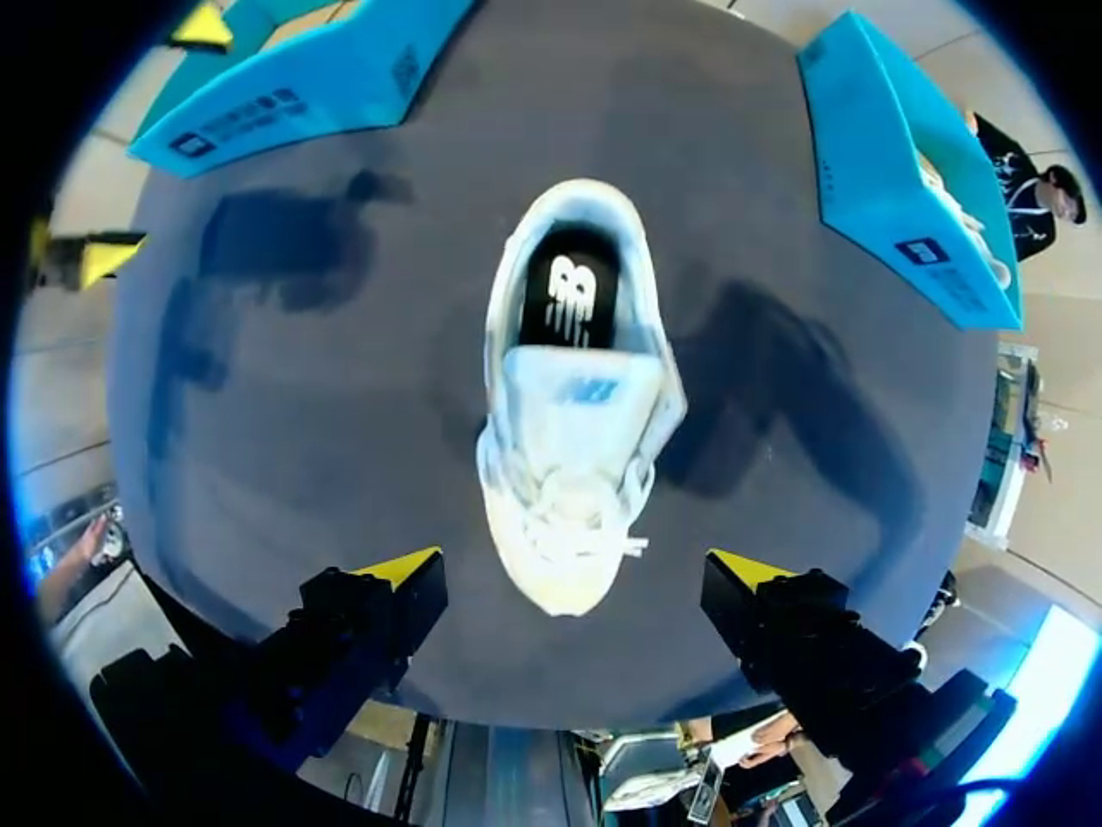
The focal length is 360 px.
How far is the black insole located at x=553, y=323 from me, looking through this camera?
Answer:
The camera is 21.3 centimeters from the black insole located at x=553, y=323.
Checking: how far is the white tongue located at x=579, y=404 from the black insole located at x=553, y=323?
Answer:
~7.9 centimeters
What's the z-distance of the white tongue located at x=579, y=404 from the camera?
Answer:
It's about 15.6 centimeters away.
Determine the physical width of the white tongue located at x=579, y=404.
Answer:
Close to 6.2 centimeters.
